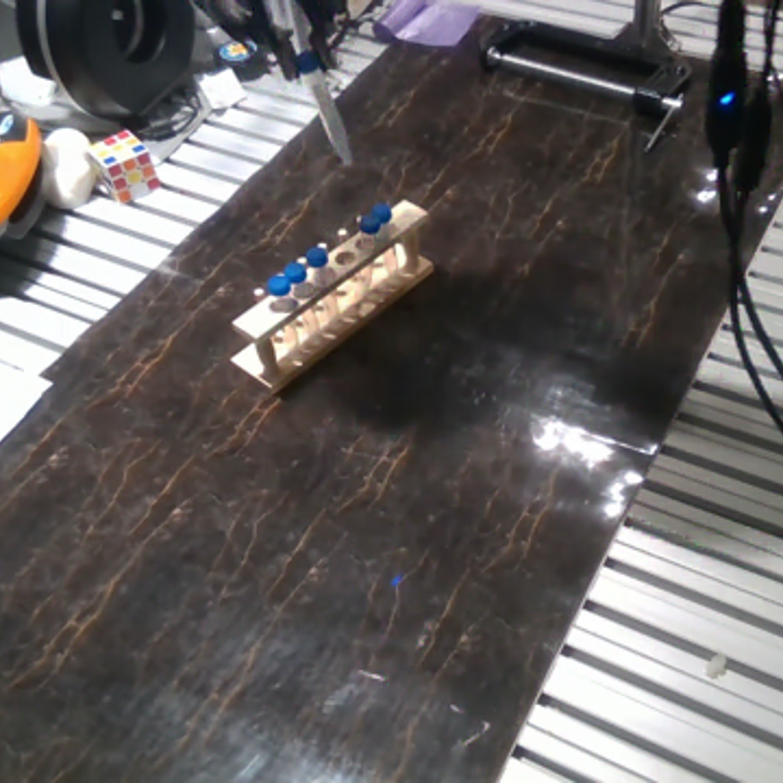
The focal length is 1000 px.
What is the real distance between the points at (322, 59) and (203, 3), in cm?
10.0
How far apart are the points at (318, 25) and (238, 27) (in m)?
0.063
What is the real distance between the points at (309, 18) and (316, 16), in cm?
0.5
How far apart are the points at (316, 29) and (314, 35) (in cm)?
0.7
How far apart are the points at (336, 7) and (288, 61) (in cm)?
7.0
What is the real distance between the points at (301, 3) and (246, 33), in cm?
5.4
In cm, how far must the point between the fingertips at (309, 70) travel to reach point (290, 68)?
1.6
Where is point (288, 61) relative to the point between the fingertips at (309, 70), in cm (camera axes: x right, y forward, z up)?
-1.6, -0.8, 0.5
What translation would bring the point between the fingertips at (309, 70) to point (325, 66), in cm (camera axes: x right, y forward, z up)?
1.5, -1.4, -0.1
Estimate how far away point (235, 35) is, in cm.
78.9
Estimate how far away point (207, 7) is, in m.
0.770
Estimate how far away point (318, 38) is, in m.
0.798
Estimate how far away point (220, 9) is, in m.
0.773
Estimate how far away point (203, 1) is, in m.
0.766
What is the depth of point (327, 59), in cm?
81.4
